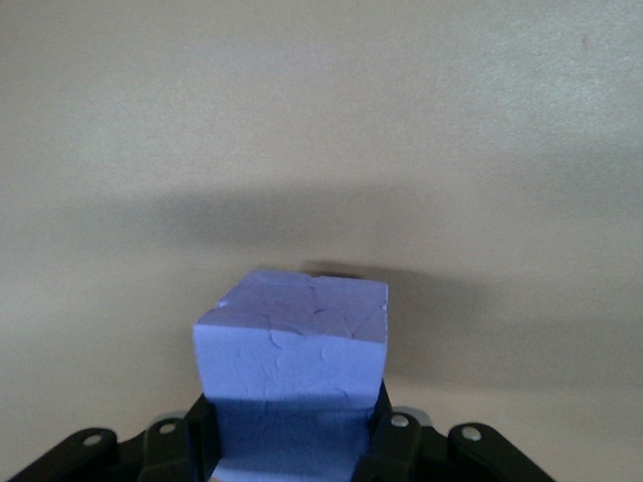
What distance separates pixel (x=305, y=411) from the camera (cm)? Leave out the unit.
12.3
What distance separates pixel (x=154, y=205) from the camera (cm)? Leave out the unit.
20.6
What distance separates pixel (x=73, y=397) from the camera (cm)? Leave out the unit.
25.2
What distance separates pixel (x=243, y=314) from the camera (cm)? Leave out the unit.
12.9
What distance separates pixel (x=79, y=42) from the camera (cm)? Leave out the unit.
19.4
